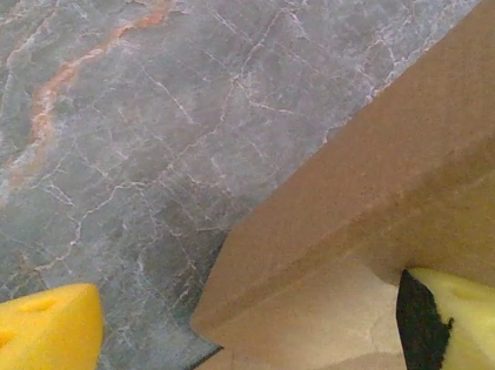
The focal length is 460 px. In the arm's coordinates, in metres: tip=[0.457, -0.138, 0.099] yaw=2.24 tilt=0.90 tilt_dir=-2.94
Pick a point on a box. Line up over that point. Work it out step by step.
Box: at (436, 169)
Spot straight below the gripper: (136, 286)
Error right in the image ~ 0.018 m
Error up in the image ~ 0.019 m
Image right, in the arm's axes = (cos(yaw), sin(yaw)) = (cos(2.24), sin(2.24)) = (-0.620, 0.784)
Image up, in the arm's axes = (-sin(yaw), cos(yaw)) = (-0.784, -0.620)
Move = error right * image right + error up * image up = 0.018 * (-0.620, 0.784) + 0.019 * (-0.784, -0.620) = (-0.026, 0.002) m
Goal = tip + move = (0.457, -0.138) + (-0.026, 0.002) = (0.431, -0.136) m
Length of the move = sqrt((-0.026)**2 + 0.002**2) = 0.026 m
Lined up already (within 0.02 m)? 0.026 >= 0.02, so no
